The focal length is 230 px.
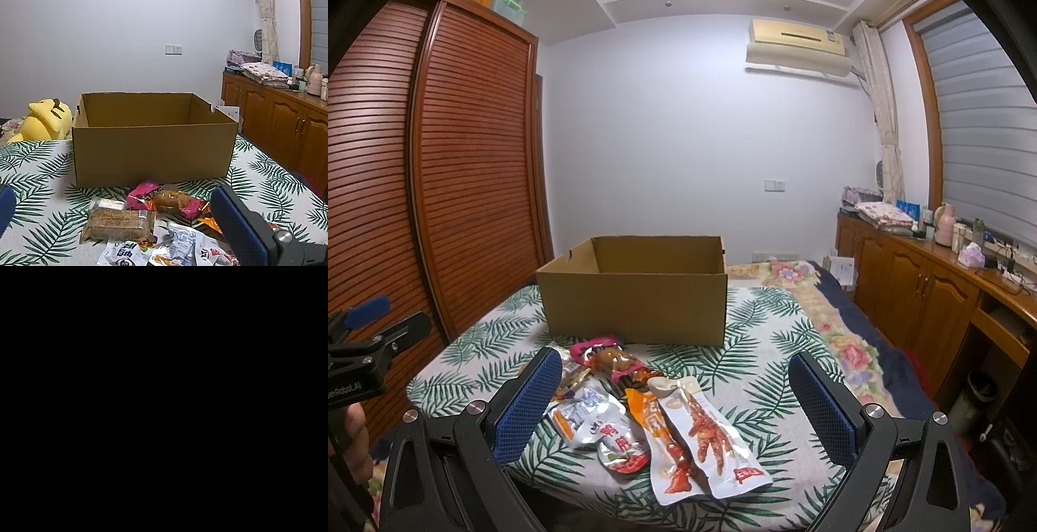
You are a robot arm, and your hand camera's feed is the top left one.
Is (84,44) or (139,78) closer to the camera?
(84,44)

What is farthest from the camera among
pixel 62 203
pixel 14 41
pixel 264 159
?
pixel 14 41

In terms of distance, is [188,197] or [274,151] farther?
[274,151]

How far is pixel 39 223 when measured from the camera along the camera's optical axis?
0.295 m

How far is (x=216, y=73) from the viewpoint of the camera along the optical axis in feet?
7.923

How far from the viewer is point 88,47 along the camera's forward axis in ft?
6.316

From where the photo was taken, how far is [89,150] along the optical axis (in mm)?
367

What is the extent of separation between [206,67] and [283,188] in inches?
81.57

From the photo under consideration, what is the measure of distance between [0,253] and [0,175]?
0.686 feet

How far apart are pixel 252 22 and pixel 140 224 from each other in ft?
8.677

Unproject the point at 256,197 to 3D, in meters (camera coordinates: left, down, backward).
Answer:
(-0.184, 0.124, -0.420)

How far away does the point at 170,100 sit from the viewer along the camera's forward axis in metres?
0.619

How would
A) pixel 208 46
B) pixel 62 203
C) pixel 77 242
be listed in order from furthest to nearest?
pixel 208 46 → pixel 62 203 → pixel 77 242

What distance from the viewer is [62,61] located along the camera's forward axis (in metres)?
1.898

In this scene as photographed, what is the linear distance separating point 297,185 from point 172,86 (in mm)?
1970

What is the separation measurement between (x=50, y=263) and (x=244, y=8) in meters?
2.720

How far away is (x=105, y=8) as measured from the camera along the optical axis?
1836mm

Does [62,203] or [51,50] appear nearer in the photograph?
[62,203]

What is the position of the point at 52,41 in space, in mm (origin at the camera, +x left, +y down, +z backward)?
(978, -830, -1797)

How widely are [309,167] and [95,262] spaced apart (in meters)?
1.580

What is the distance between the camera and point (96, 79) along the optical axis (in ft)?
6.773

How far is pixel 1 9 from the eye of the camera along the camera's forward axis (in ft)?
4.965

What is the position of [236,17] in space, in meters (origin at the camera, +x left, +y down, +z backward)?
(-0.842, -1.226, -2.234)
